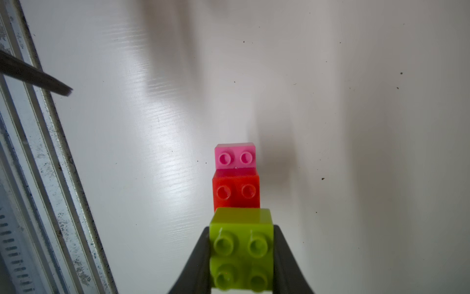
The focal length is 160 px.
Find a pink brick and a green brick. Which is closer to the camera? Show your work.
Pink brick: pixel (235, 155), depth ≈ 11.1 cm
Green brick: pixel (240, 228), depth ≈ 7.7 cm
Compare the depths: 7.7 < 11.1
Closer: green brick
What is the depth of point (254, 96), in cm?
21.4
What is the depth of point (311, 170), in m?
0.231
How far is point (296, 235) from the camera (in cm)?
24.3
